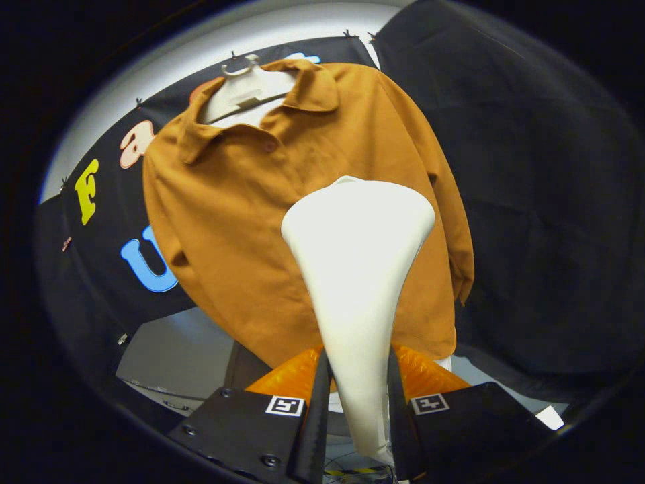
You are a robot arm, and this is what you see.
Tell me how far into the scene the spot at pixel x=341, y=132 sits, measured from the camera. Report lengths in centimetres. Around 24.1 cm
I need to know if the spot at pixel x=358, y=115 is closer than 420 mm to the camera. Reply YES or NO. YES
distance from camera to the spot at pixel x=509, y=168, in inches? Around 16.2 in
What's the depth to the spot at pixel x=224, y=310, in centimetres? Around 30.0 cm
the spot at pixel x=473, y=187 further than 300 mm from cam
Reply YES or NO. YES
